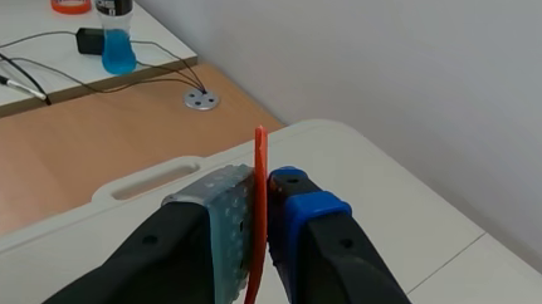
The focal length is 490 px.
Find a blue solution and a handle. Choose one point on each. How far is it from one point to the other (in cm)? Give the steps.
Blue solution: at (120, 57), depth ~ 102.3 cm
Handle: at (142, 182), depth ~ 54.9 cm
Offset in the image plane ~ 32.9 cm
Depth offset = 102.3 - 54.9 = 47.4 cm
Total distance = sqrt(offset in the image plane**2 + depth offset**2) = sqrt(32.9**2 + 47.4**2) = 57.7 cm
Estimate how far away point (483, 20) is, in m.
0.620
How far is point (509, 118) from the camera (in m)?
0.644
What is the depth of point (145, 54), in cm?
108.8
